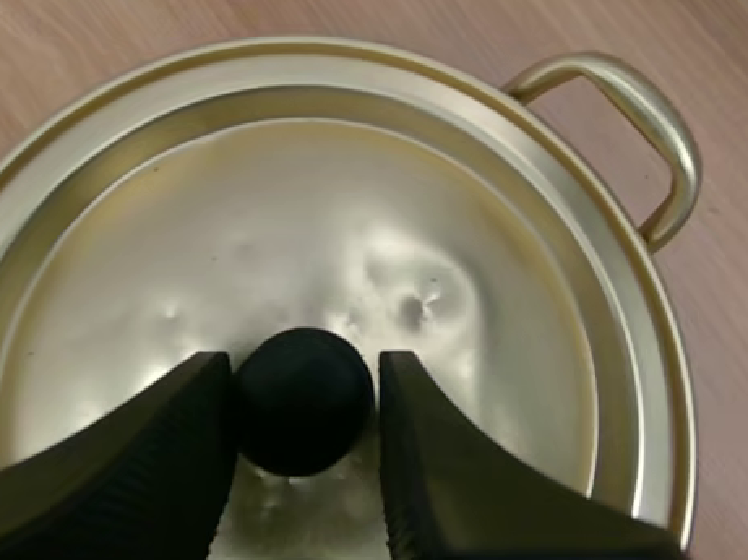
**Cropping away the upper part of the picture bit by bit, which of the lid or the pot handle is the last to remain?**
the lid

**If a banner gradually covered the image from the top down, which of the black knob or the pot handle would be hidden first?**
the pot handle

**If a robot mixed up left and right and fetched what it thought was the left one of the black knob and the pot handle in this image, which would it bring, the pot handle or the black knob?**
the pot handle

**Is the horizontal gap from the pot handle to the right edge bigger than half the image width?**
no

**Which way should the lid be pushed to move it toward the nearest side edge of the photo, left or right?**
left

